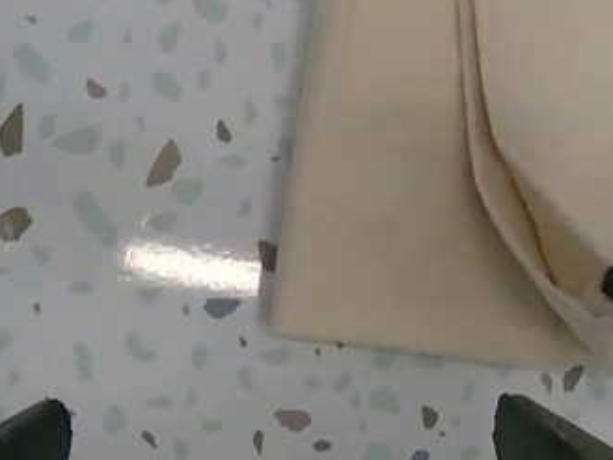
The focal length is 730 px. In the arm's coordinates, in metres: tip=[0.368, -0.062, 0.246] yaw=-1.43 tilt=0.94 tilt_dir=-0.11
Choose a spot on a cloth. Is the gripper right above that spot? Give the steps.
Cloth: at (457, 216)
Where the gripper would land: (151, 358)
Error right in the image ~ 0.156 m
Error up in the image ~ 0.076 m
Image right, in the arm's axes = (cos(yaw), sin(yaw)) = (cos(-1.43), sin(-1.43)) = (0.140, -0.990)
Image up, in the arm's axes = (-sin(yaw), cos(yaw)) = (0.990, 0.140)
Move = error right * image right + error up * image up = 0.156 * (0.140, -0.990) + 0.076 * (0.990, 0.140) = (0.097, -0.144) m
Target = tip + move = (0.368, -0.062) + (0.097, -0.144) = (0.465, -0.206) m
Length of the move = sqrt(0.097**2 + (-0.144)**2) = 0.174 m
Lined up (within 0.02 m)? 0.174 >= 0.02, so no
